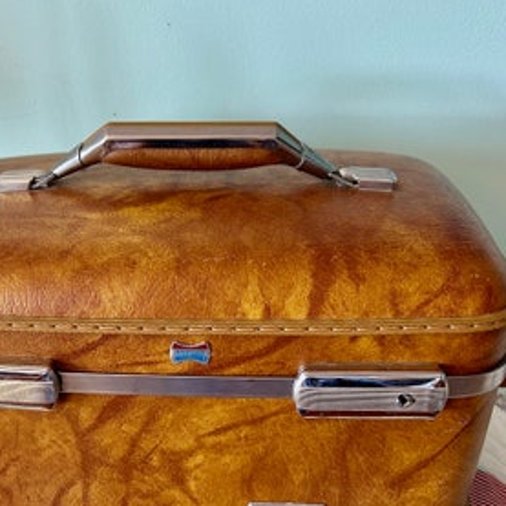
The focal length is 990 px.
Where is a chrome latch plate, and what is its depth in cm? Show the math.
Pixel: (369, 393)
Endpoints: (295, 391), (448, 393)
Apparent span = √((448 - 295)² + (393 - 391)²) = 153 px
True span ≈ 8.0 cm
Depth = focal length · true span / apparent span = 990 · 8.0 / 153 = 51.8 cm
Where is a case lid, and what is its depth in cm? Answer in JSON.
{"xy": [200, 251], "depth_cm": 52.6}
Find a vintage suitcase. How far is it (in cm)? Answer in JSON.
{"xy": [194, 347], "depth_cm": 52.4}
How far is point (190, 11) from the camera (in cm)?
69.3
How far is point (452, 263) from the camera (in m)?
0.511
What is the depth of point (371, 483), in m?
0.560
